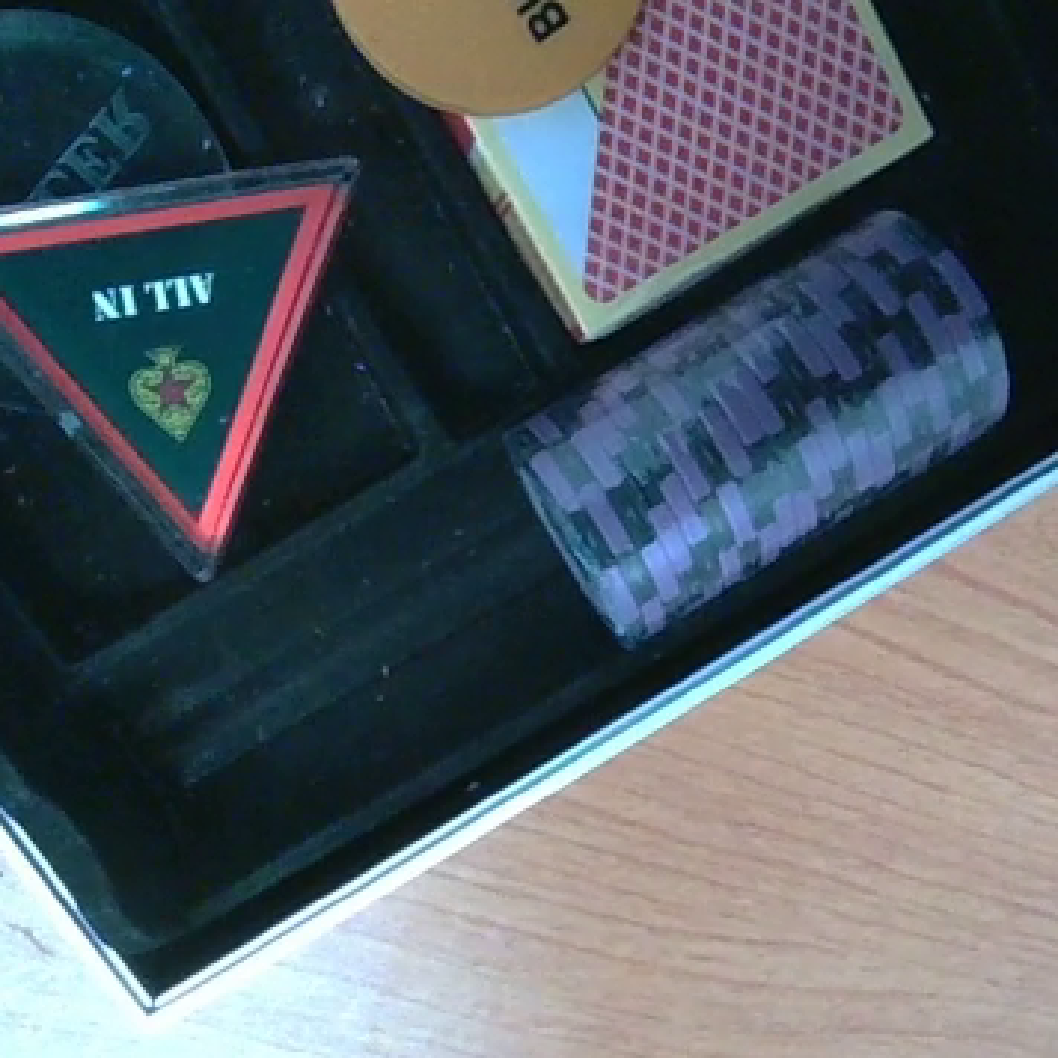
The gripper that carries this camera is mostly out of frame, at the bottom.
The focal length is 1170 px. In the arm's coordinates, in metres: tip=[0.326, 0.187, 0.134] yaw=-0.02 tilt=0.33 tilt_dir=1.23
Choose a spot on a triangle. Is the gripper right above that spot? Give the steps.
Triangle: at (150, 304)
Where the gripper would land: (471, 753)
Error right in the image ≈ -0.050 m
Error up in the image ≈ 0.071 m
Image right, in the arm's axes = (cos(yaw), sin(yaw)) = (cos(-0.02), sin(-0.02)) = (1.000, -0.020)
Image up, in the arm's axes = (-sin(yaw), cos(yaw)) = (0.020, 1.000)
Move = error right * image right + error up * image up = -0.050 * (1.000, -0.020) + 0.071 * (0.020, 1.000) = (-0.049, 0.072) m
Goal = tip + move = (0.326, 0.187) + (-0.049, 0.072) = (0.277, 0.259) m
Distance to move = sqrt((-0.049)^2 + 0.072^2) = 0.087 m
Lined up (within 0.02 m)? 0.087 >= 0.02, so no
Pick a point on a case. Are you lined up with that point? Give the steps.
Case: at (224, 762)
Where the gripper would land: (471, 753)
Error right in the image ≈ -0.044 m
Error up in the image ≈ -0.007 m
Image right, in the arm's axes = (cos(yaw), sin(yaw)) = (cos(-0.02), sin(-0.02)) = (1.000, -0.020)
Image up, in the arm's axes = (-sin(yaw), cos(yaw)) = (0.020, 1.000)
Move = error right * image right + error up * image up = -0.044 * (1.000, -0.020) + (-0.007) * (0.020, 1.000) = (-0.044, -0.006) m
Goal = tip + move = (0.326, 0.187) + (-0.044, -0.006) = (0.282, 0.181) m
Distance to move = sqrt((-0.044)^2 + (-0.006)^2) = 0.044 m
Lined up (within 0.02 m)? 0.044 >= 0.02, so no
